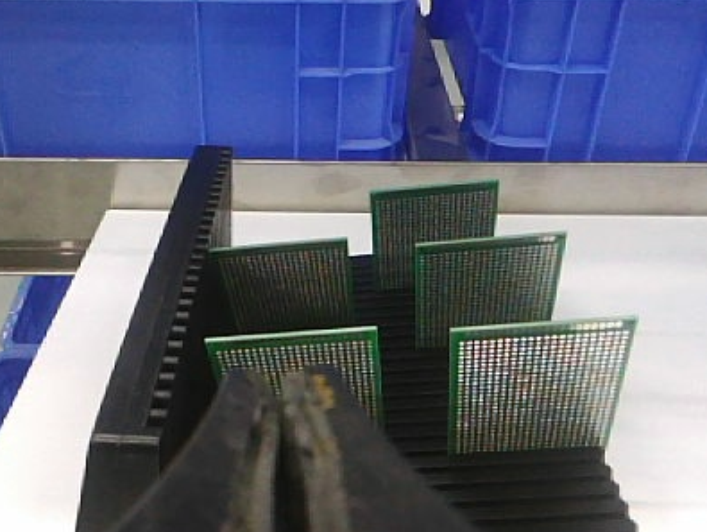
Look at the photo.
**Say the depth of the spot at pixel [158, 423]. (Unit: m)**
About 0.262 metres.

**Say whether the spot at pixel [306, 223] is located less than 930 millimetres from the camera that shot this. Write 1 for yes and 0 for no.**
1

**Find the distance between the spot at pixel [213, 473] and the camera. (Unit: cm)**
About 9.2 centimetres.

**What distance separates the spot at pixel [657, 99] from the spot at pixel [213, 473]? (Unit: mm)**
About 566 millimetres.

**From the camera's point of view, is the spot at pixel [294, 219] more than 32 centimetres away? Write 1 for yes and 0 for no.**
1

